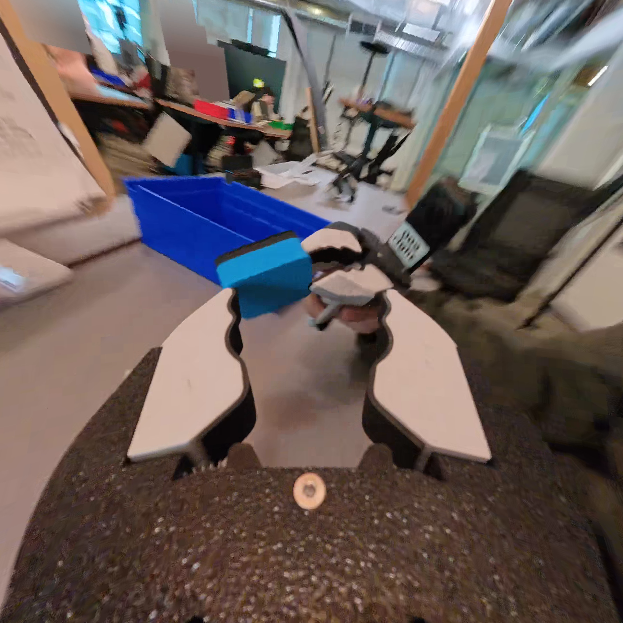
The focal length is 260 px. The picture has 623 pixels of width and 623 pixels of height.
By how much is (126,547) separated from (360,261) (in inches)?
9.58

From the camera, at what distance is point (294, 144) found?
4.12m

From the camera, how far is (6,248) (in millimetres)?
349

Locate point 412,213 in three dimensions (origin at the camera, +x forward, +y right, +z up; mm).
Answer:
(257, 99, 97)

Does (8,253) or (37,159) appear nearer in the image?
(37,159)

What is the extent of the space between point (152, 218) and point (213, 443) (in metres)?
0.44

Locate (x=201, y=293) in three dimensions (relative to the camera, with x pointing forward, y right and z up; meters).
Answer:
(0.387, -0.162, 0.026)

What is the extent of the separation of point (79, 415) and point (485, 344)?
431 millimetres

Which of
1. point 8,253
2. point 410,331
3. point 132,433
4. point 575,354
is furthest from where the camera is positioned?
point 8,253

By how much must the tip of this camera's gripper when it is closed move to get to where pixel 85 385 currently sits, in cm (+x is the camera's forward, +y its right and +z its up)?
(9.3, -20.4, -7.8)

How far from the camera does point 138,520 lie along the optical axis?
45mm

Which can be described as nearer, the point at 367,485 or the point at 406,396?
the point at 367,485

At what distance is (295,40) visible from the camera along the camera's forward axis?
0.92m

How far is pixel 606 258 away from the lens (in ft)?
8.49

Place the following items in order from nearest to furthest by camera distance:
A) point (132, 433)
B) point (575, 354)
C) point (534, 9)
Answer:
1. point (132, 433)
2. point (575, 354)
3. point (534, 9)

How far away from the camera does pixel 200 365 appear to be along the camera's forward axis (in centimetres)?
8.1

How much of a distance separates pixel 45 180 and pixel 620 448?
2.115 feet

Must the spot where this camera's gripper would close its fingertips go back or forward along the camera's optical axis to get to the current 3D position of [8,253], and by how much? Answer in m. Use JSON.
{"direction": "forward", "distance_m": 0.200}

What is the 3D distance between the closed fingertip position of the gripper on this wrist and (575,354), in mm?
363

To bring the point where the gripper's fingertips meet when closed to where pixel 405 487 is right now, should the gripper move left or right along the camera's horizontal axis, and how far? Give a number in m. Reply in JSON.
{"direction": "right", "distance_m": 0.018}

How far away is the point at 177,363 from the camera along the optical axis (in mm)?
81

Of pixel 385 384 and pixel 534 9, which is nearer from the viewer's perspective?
pixel 385 384

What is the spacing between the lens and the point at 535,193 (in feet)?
4.72

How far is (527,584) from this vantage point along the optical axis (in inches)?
1.53

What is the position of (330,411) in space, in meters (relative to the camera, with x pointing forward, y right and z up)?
(0.283, 0.021, -0.108)

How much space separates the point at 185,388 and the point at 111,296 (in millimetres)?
344

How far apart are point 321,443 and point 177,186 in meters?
0.48
